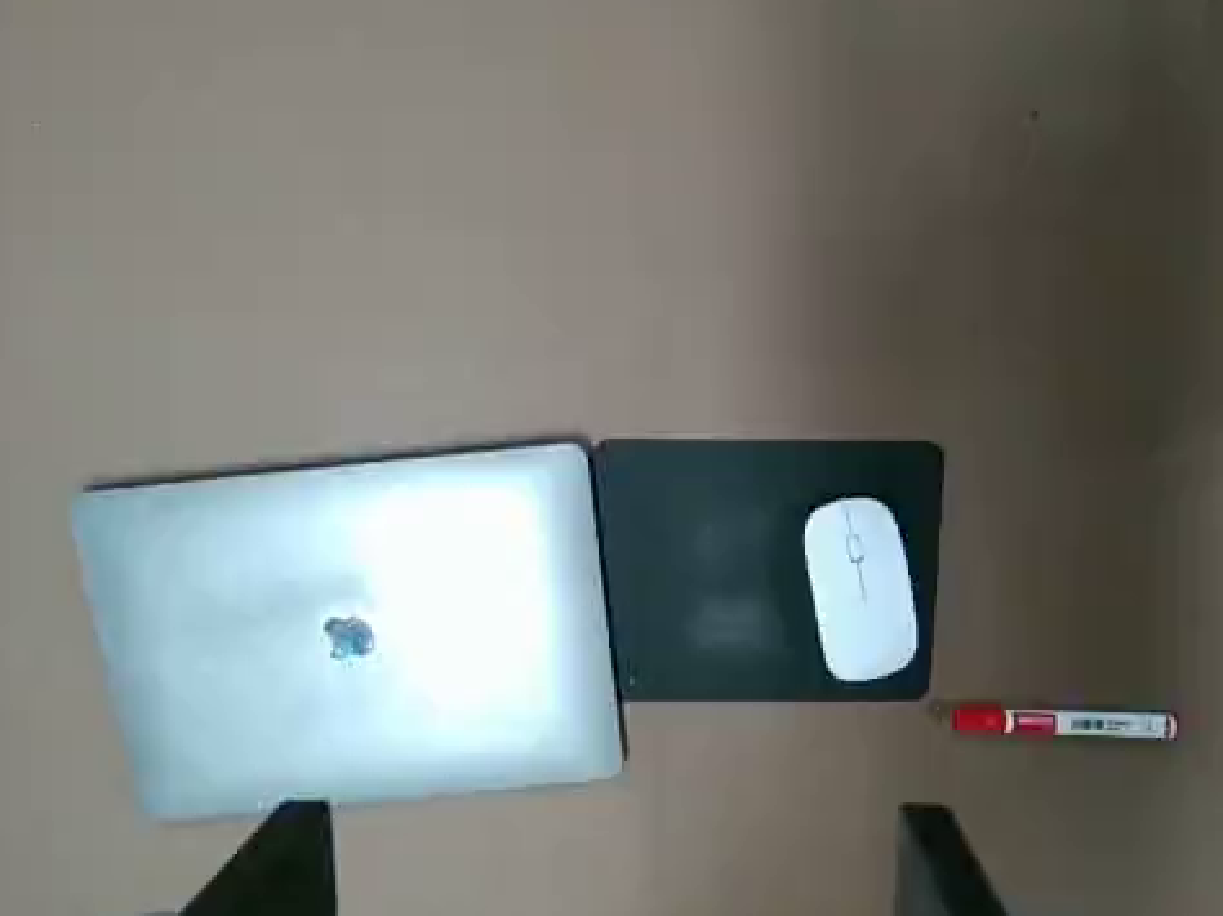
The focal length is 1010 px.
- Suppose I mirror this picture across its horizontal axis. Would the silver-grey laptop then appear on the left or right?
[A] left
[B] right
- A
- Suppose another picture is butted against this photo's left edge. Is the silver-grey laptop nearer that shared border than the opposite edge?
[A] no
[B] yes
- B
